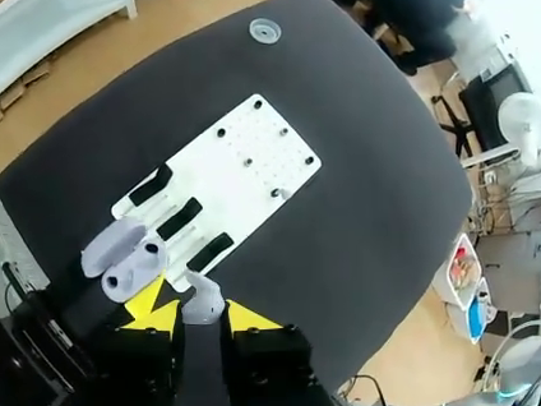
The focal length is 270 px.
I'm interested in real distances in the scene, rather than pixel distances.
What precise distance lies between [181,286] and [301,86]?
1.284 feet

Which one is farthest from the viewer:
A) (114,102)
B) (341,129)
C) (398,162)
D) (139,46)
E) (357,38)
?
(139,46)

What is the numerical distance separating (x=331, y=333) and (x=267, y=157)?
1.007 feet

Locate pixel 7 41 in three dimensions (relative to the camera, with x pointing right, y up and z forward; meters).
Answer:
(-1.407, 0.972, 0.749)

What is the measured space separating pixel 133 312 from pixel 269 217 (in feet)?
0.896

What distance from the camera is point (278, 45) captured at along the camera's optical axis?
1.518 feet

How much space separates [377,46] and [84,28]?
1.386 metres

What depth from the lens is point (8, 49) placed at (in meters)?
0.755

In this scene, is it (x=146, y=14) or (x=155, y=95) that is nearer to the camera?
(x=155, y=95)

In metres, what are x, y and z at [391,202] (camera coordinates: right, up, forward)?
(0.232, 0.002, 0.479)

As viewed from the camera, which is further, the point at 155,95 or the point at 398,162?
the point at 398,162

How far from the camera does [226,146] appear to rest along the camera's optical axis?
0.395 m

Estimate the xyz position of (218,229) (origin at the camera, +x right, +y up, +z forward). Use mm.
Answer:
(-72, -37, 374)

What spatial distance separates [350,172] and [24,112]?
1.506 metres

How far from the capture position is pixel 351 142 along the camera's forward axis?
1.541 feet

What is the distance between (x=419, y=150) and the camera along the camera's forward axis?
0.527 m

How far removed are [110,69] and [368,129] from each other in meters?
1.258

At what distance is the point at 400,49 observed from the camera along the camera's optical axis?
1.587 meters

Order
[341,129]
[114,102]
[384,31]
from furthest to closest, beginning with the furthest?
[384,31], [341,129], [114,102]

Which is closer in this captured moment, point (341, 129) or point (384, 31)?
point (341, 129)

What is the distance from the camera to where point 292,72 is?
1.506 feet

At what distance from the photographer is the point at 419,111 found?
1.807 feet

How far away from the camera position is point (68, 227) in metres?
0.315
